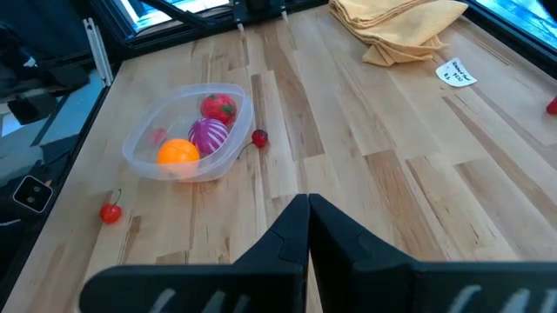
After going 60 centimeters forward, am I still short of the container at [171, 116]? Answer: no
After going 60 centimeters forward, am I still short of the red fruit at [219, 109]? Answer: no
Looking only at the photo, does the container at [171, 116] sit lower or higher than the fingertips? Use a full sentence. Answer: The container at [171, 116] is higher in the photo.
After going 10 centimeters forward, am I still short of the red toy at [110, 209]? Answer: yes
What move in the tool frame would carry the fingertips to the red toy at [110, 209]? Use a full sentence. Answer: Measured from the fingertips in the gripper's frame, the red toy at [110, 209] lies 23.4 centimeters to the left, 13.5 centimeters down and 22.0 centimeters forward.
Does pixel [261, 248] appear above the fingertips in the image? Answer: No.
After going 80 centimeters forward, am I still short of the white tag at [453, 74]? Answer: no
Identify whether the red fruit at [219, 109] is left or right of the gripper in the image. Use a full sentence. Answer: The side of the gripper that the red fruit at [219, 109] is on is the left.
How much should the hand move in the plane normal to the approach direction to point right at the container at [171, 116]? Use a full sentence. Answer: In the end effector's frame, pointing the fingers straight at the container at [171, 116] calls for a shift of 19.5 centimeters to the left and 4.3 centimeters down.
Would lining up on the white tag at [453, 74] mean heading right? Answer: yes
